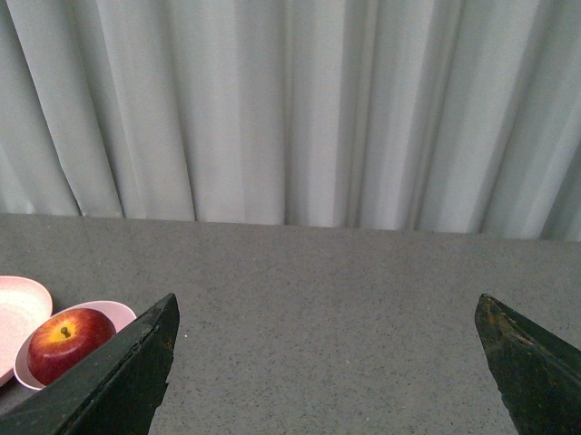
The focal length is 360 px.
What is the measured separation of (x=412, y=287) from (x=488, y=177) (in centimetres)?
26.3

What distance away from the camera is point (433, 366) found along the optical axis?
42.0 cm

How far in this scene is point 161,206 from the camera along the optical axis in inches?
26.93

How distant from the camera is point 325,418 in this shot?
0.367 m

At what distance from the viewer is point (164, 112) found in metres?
0.581

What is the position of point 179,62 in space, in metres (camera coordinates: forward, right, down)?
(0.562, -0.175, -0.251)

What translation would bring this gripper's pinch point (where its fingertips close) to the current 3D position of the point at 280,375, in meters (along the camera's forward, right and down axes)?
(0.309, -0.020, 0.152)

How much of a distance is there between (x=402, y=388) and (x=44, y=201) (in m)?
0.713

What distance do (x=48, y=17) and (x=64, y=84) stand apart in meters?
0.091

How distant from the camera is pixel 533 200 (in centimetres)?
64.2

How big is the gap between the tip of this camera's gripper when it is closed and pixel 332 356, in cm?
36.1

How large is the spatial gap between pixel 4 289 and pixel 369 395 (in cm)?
50.0

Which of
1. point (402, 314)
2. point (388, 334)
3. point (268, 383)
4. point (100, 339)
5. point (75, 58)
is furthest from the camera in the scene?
point (75, 58)

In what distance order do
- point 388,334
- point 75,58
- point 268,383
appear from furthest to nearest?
point 75,58 > point 388,334 > point 268,383

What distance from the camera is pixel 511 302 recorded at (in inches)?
20.26

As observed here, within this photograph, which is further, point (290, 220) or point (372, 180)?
point (290, 220)

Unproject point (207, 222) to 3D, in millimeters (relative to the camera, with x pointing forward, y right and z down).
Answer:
(697, -161, 1)

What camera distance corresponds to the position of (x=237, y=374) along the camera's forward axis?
41.0 cm

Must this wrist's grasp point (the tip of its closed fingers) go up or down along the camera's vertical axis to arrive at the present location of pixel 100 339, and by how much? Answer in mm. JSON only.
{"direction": "down", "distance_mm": 96}

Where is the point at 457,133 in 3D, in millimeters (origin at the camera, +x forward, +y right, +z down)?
(620, 286, -153)

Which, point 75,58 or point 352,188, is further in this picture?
point 352,188

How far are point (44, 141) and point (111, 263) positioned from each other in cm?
25.2

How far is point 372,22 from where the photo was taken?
21.36 inches

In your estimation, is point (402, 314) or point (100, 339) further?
point (402, 314)

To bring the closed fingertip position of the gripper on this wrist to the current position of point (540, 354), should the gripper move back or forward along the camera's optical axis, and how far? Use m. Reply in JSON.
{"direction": "back", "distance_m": 0.024}

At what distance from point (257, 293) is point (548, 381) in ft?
1.535

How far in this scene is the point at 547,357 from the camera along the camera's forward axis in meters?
0.074
